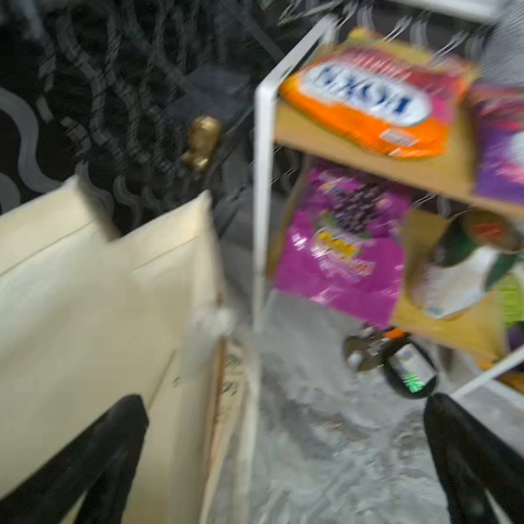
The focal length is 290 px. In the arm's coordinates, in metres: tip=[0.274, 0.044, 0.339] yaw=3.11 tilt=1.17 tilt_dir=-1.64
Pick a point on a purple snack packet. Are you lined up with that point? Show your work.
Purple snack packet: at (342, 263)
Where the gripper would land if lowered vertically: (256, 485)
Offset right in the picture ≈ 0.074 m
Offset up in the picture ≈ 0.163 m
Picture right, in the arm's axes = (cos(yaw), sin(yaw)) = (cos(3.11), sin(3.11)) = (-1.000, 0.032)
Picture up, in the arm's axes = (-sin(yaw), cos(yaw)) = (-0.032, -1.000)
Move = offset right · picture right + offset up · picture up = 0.074 · (-1.000, 0.032) + 0.163 · (-0.032, -1.000) = (-0.079, -0.161) m
New position = tip + move = (0.274, 0.044) + (-0.079, -0.161) = (0.195, -0.117) m
Length of the move = √((-0.079)² + (-0.161)²) = 0.179 m
Lined up (within 0.02 m)? 0.179 ≥ 0.02, so no
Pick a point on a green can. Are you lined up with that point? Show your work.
Green can: at (475, 252)
Where the gripper would land if lowered vertically: (256, 485)
Offset right in the picture ≈ 0.177 m
Offset up in the picture ≈ 0.140 m
Picture right, in the arm's axes = (cos(yaw), sin(yaw)) = (cos(3.11), sin(3.11)) = (-1.000, 0.032)
Picture up, in the arm's axes = (-sin(yaw), cos(yaw)) = (-0.032, -1.000)
Move = offset right · picture right + offset up · picture up = 0.177 · (-1.000, 0.032) + 0.140 · (-0.032, -1.000) = (-0.181, -0.134) m
New position = tip + move = (0.274, 0.044) + (-0.181, -0.134) = (0.093, -0.090) m
Length of the move = √((-0.181)² + (-0.134)²) = 0.225 m
Lined up (within 0.02 m)? 0.225 ≥ 0.02, so no
